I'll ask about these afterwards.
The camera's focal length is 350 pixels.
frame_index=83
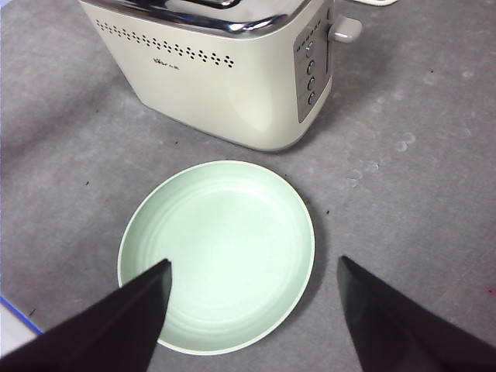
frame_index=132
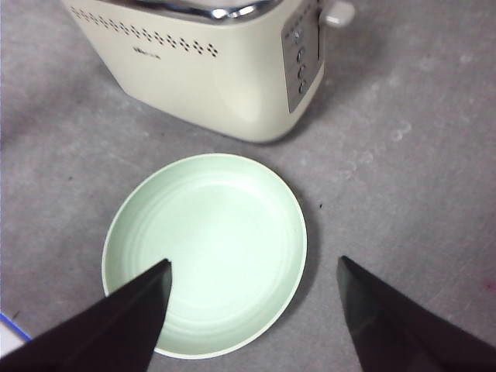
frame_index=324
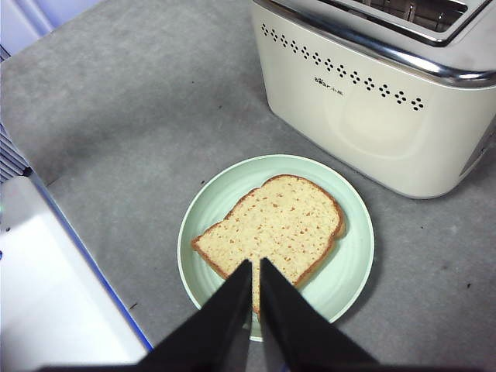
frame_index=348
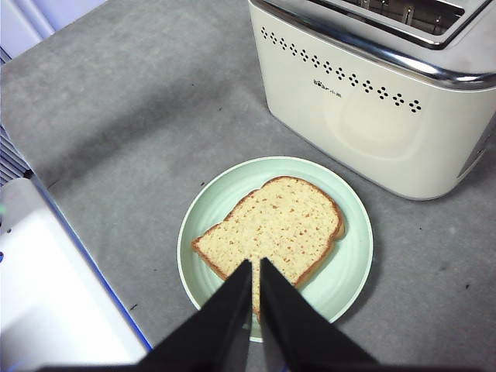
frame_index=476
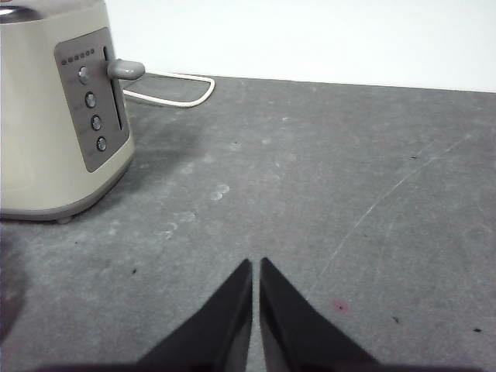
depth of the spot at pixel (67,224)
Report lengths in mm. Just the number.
322
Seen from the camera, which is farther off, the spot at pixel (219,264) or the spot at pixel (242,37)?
spot at pixel (242,37)
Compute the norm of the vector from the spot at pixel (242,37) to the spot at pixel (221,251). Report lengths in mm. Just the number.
507
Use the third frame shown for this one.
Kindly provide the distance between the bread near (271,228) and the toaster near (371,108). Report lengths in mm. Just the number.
153
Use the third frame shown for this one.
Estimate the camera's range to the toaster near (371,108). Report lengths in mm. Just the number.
297
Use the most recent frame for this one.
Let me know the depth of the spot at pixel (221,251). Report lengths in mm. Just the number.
296
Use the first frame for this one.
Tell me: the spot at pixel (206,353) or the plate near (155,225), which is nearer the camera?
spot at pixel (206,353)
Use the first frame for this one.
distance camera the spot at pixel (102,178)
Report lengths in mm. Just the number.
443
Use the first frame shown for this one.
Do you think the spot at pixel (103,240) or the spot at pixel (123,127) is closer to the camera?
spot at pixel (103,240)
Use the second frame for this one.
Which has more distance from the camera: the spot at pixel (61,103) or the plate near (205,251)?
spot at pixel (61,103)
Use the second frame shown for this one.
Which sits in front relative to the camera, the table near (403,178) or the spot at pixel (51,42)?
table near (403,178)
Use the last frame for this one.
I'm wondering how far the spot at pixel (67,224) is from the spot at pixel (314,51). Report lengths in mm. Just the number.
531
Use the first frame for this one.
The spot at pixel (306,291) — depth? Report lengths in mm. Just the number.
338
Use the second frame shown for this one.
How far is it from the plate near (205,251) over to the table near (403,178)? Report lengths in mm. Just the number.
215
